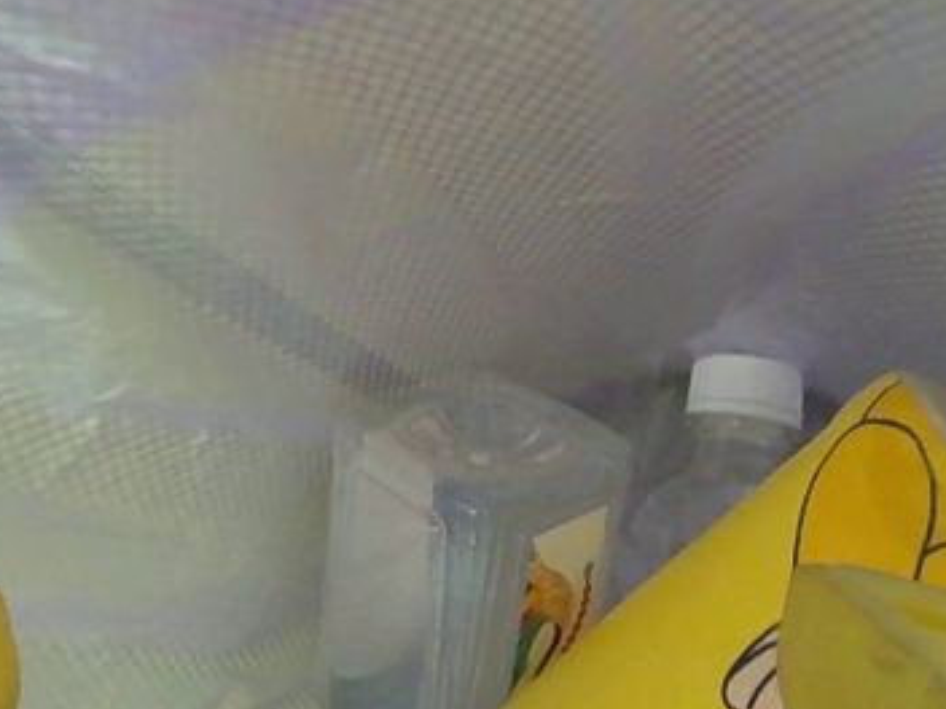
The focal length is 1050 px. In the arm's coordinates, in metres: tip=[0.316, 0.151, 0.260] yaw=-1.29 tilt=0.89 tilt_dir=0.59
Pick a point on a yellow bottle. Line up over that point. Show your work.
Yellow bottle: at (721, 699)
Where the gripper would land: (619, 635)
Error right in the image ≈ 0.017 m
Error up in the image ≈ -0.011 m
Image right, in the arm's axes = (cos(yaw), sin(yaw)) = (cos(-1.29), sin(-1.29)) = (0.277, -0.961)
Image up, in the arm's axes = (-sin(yaw), cos(yaw)) = (0.961, 0.277)
Move = error right · image right + error up · image up = 0.017 · (0.277, -0.961) + (-0.011) · (0.961, 0.277) = (-0.006, -0.019) m
New position = tip + move = (0.316, 0.151) + (-0.006, -0.019) = (0.310, 0.132) m
Length of the move = √((-0.006)² + (-0.019)²) = 0.01992 m
Lined up to begin with (within 0.02 m)? 0.01992 < 0.02, so yes
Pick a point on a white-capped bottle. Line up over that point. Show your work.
White-capped bottle: at (737, 404)
Where the gripper would land: (619, 635)
Error right in the image ≈ 0.022 m
Error up in the image ≈ 0.058 m
Image right, in the arm's axes = (cos(yaw), sin(yaw)) = (cos(-1.29), sin(-1.29)) = (0.277, -0.961)
Image up, in the arm's axes = (-sin(yaw), cos(yaw)) = (0.961, 0.277)
Move = error right · image right + error up · image up = 0.022 · (0.277, -0.961) + 0.058 · (0.961, 0.277) = (0.062, -0.005) m
New position = tip + move = (0.316, 0.151) + (0.062, -0.005) = (0.378, 0.146) m
Length of the move = √(0.062² + (-0.005)²) = 0.062 m
Lined up to begin with (within 0.02 m)? 0.062 ≥ 0.02, so no
